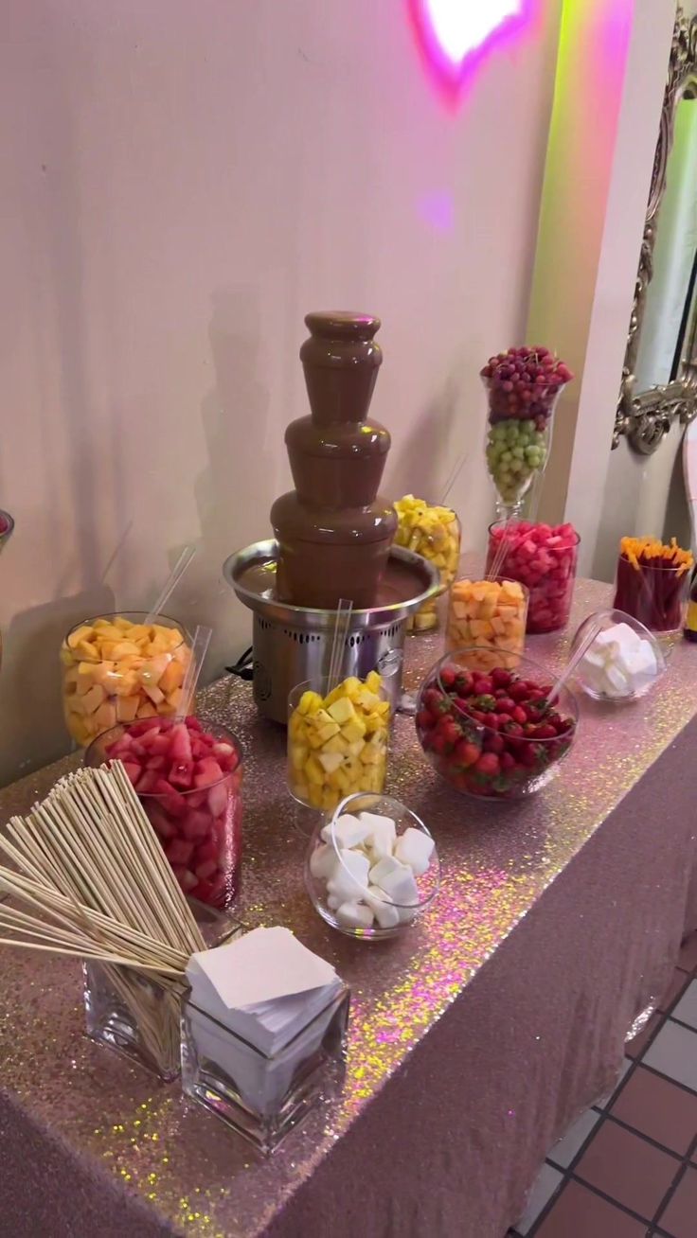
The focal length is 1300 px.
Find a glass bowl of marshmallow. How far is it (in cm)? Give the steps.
Pixel: (371, 867)
Edges: (369, 940), (374, 794)
Size in the image = √((374 - 369)² + (940 - 794)²) = 146 px
Real size ≈ 16.3 cm
Depth = focal length × real size / size in the image = 1300 × 16.3 / 146 = 145.1 cm
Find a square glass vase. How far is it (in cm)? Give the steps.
Pixel: (146, 1003)
Edges: (109, 1048), (220, 911)
Size in the image = √((220 - 109)² + (1048 - 911)²) = 176 px
Real size ≈ 17.1 cm
Depth = focal length × real size / size in the image = 1300 × 17.1 / 176 = 126.3 cm
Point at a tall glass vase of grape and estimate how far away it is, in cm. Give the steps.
Pixel: (520, 421)
Edges: (508, 519), (530, 348)
Size in the image = √((530 - 508)² + (519 - 348)²) = 172 px
Real size ≈ 31.8 cm
Depth = focal length × real size / size in the image = 1300 × 31.8 / 172 = 240.3 cm
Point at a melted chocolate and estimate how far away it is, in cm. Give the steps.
Pixel: (335, 473)
Edges: (329, 607), (343, 314)
Size in the image = √((343 - 329)² + (607 - 314)²) = 293 px
Real size ≈ 38.0 cm
Depth = focal length × real size / size in the image = 1300 × 38.0 / 293 = 168.6 cm
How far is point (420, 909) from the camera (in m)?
1.437
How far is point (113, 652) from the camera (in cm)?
163.3
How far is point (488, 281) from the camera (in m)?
2.521
